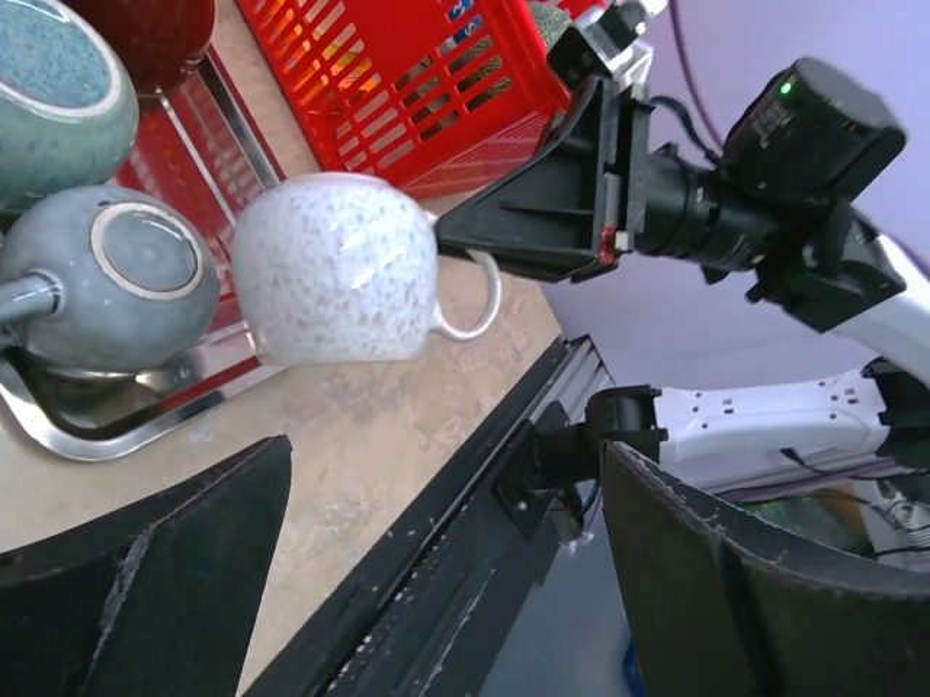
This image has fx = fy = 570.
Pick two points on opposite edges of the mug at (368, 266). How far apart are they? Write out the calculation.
Physical size ≈ 12.6 cm
Edges: (233, 274), (491, 259)
Apparent size = sqrt((491 - 233)^2 + (274 - 259)^2) = 258 px
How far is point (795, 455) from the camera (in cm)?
78.4
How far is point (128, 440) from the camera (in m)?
0.313
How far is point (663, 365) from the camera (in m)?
0.849
